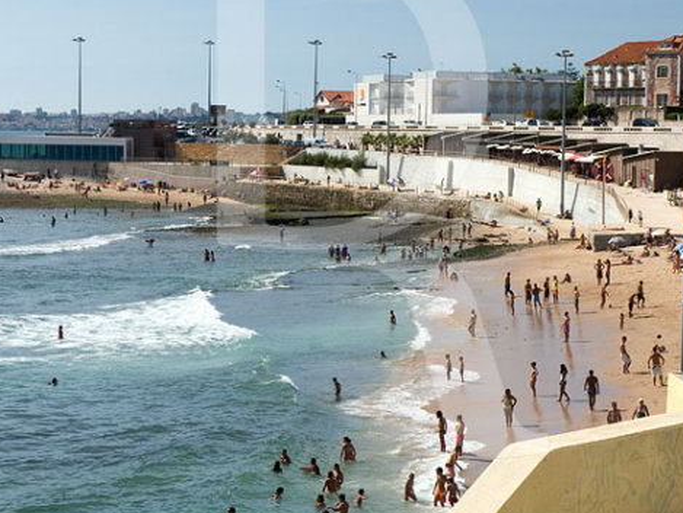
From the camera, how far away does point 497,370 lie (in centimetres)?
2888

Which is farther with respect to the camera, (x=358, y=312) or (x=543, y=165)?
(x=543, y=165)

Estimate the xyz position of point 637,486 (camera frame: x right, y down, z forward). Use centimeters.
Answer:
(127, 98, 459)

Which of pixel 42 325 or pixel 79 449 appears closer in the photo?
pixel 79 449

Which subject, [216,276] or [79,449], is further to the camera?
[216,276]

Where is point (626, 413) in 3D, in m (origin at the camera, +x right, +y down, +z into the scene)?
(6.29, 3.45, 23.54)

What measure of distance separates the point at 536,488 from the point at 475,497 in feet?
0.85

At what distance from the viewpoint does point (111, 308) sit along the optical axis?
4196 centimetres

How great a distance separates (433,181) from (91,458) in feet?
194

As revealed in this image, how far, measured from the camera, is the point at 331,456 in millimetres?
22011

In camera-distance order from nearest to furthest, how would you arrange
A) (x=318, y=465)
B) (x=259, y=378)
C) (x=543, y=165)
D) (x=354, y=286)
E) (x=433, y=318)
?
(x=318, y=465) → (x=259, y=378) → (x=433, y=318) → (x=354, y=286) → (x=543, y=165)

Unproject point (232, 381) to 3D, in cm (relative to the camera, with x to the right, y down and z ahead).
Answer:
(-296, 338, 2880)

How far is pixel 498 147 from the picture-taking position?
78402 mm

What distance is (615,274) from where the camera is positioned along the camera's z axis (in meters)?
40.7

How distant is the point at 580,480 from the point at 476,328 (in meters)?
30.6

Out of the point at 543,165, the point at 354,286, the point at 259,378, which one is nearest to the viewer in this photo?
the point at 259,378

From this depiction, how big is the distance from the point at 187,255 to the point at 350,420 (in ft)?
115

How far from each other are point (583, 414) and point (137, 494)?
9.94m

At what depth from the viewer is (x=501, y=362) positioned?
29.9m

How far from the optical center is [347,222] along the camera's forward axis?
72480 mm

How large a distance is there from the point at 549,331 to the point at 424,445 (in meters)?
12.4

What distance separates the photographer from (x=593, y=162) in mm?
65250

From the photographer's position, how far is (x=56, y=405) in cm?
2673
